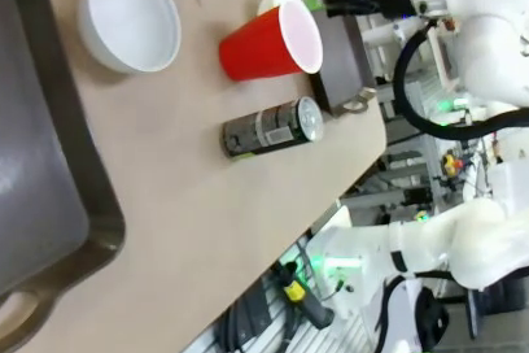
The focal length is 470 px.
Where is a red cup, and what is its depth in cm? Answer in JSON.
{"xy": [279, 44], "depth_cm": 52.0}
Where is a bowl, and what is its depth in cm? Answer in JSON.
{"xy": [129, 20], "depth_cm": 44.7}
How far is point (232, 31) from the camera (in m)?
0.618
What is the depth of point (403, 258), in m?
0.950
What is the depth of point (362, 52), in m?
1.008
